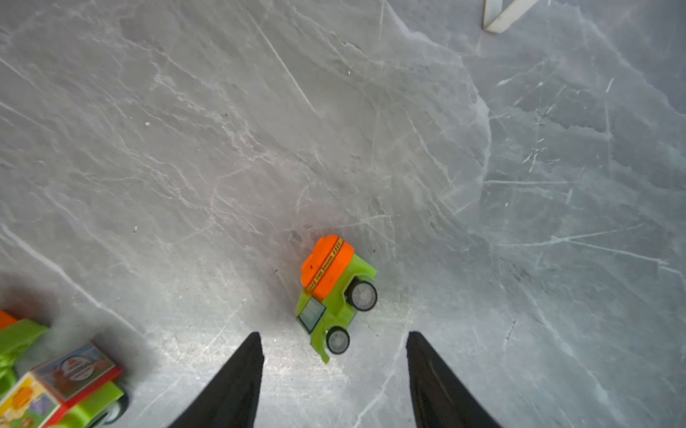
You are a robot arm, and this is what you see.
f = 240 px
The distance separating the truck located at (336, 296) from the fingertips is 25 millimeters.
